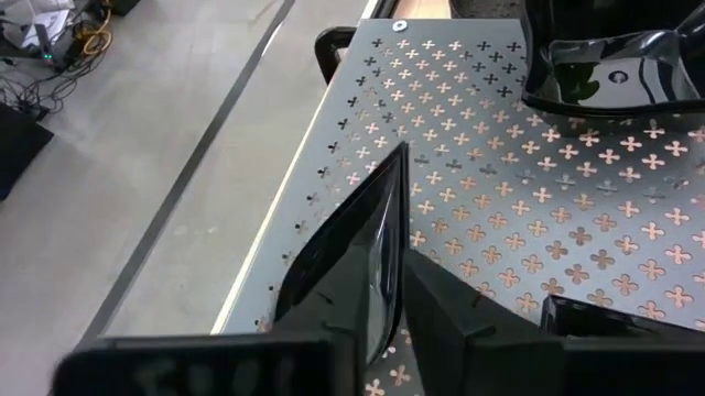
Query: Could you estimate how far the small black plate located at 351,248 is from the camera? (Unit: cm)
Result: 10.6 centimetres
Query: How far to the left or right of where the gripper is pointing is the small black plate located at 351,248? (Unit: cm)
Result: left by 1.1 centimetres
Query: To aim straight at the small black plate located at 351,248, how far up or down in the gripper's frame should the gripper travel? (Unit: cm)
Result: up by 0.6 centimetres
